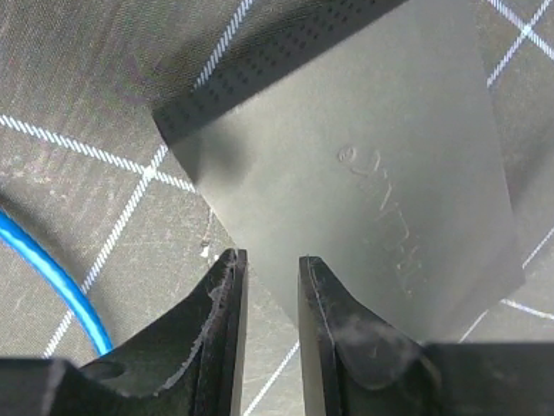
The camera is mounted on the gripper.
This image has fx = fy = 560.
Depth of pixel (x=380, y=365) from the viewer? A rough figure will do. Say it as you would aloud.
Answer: Seventy-six millimetres.
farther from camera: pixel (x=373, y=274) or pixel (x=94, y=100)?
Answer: Pixel (x=373, y=274).
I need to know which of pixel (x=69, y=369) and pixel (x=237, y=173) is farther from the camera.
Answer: Pixel (x=237, y=173).
